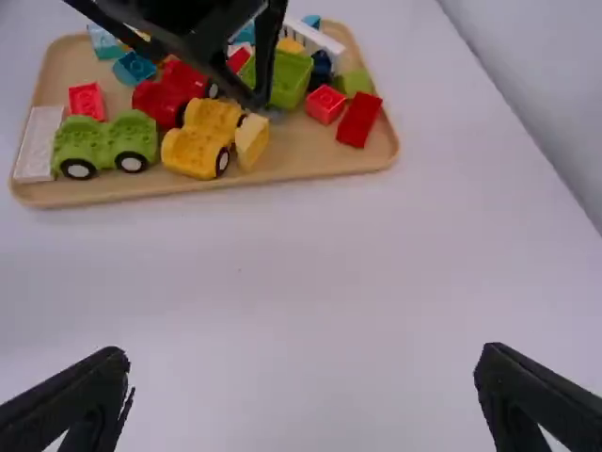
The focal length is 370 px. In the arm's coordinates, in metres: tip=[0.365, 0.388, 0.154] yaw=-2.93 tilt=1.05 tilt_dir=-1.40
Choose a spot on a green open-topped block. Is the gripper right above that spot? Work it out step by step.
Green open-topped block: at (289, 78)
Going straight down, the gripper lands at: (287, 434)
Gap right in the picture: about -0.005 m
Gap up in the picture: about 0.334 m
Picture right, in the arm's axes = (cos(yaw), sin(yaw)) = (cos(-2.93), sin(-2.93)) = (-0.978, -0.210)
Picture up, in the arm's axes = (-sin(yaw), cos(yaw)) = (0.210, -0.978)
Move = gap right * picture right + gap up * picture up = -0.005 * (-0.978, -0.210) + 0.334 * (0.210, -0.978) = (0.075, -0.326) m
New position = tip + move = (0.365, 0.388) + (0.075, -0.326) = (0.440, 0.062) m
Length of the move = sqrt(0.075^2 + (-0.326)^2) = 0.335 m
Lined up (within 0.02 m)? 0.335 >= 0.02, so no
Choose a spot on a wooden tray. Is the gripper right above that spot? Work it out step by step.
Wooden tray: at (310, 168)
Going straight down, the gripper lands at: (287, 434)
Gap right in the picture: about 0.019 m
Gap up in the picture: about 0.238 m
Picture right, in the arm's axes = (cos(yaw), sin(yaw)) = (cos(-2.93), sin(-2.93)) = (-0.978, -0.210)
Picture up, in the arm's axes = (-sin(yaw), cos(yaw)) = (0.210, -0.978)
Move = gap right * picture right + gap up * picture up = 0.019 * (-0.978, -0.210) + 0.238 * (0.210, -0.978) = (0.031, -0.237) m
New position = tip + move = (0.365, 0.388) + (0.031, -0.237) = (0.396, 0.151) m
Length of the move = sqrt(0.031^2 + (-0.237)^2) = 0.239 m
Lined up (within 0.02 m)? 0.239 >= 0.02, so no
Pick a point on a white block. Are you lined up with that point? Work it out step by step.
White block: at (39, 140)
Going straight down, the gripper lands at: (287, 434)
Gap right in the picture: about -0.250 m
Gap up in the picture: about 0.253 m
Picture right, in the arm's axes = (cos(yaw), sin(yaw)) = (cos(-2.93), sin(-2.93)) = (-0.978, -0.210)
Picture up, in the arm's axes = (-sin(yaw), cos(yaw)) = (0.210, -0.978)
Move = gap right * picture right + gap up * picture up = -0.250 * (-0.978, -0.210) + 0.253 * (0.210, -0.978) = (0.298, -0.195) m
New position = tip + move = (0.365, 0.388) + (0.298, -0.195) = (0.663, 0.193) m
Length of the move = sqrt(0.298^2 + (-0.195)^2) = 0.356 m
Lined up (within 0.02 m)? 0.356 >= 0.02, so no
